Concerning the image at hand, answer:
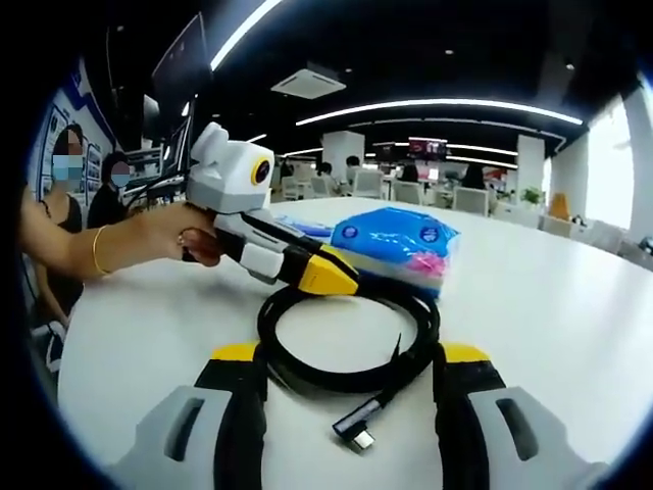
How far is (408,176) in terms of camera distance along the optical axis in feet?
8.947

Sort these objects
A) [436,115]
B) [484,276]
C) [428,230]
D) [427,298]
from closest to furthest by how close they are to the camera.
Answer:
1. [427,298]
2. [428,230]
3. [484,276]
4. [436,115]

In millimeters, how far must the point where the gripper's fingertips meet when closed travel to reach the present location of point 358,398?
39

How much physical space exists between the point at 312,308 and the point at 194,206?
5.82 inches

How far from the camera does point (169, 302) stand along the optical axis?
0.535 feet

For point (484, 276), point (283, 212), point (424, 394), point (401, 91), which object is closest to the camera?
point (424, 394)

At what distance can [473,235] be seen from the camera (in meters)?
0.491

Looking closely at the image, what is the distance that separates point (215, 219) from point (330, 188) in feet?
11.180

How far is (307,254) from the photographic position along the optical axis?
17.9 centimetres

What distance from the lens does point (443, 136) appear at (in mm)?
4389

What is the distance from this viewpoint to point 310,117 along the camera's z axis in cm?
428.5

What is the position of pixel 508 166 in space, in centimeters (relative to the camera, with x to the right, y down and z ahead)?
(387.4, -195.2, 380.2)

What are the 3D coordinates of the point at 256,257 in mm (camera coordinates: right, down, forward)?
(-70, 7, 162)

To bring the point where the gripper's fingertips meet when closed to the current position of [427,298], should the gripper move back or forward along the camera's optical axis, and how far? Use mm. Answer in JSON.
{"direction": "forward", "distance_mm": 53}

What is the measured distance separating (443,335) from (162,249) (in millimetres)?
273

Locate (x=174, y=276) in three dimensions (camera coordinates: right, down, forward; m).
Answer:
(-0.222, 0.035, 0.219)

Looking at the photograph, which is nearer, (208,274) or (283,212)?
(208,274)

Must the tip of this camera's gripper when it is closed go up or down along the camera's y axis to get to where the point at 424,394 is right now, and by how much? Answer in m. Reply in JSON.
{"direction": "down", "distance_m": 0.027}

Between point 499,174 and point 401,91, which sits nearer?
point 401,91

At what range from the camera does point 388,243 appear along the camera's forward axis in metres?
0.220

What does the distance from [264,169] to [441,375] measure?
210 mm

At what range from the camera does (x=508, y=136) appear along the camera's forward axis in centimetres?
353.0

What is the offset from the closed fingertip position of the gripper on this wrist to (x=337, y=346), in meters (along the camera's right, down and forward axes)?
(-0.017, 0.012, 0.013)

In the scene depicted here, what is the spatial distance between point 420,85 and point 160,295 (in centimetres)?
424.0

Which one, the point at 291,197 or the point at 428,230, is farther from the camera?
the point at 291,197

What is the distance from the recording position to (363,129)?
5.041 meters

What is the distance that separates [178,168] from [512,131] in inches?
233.40
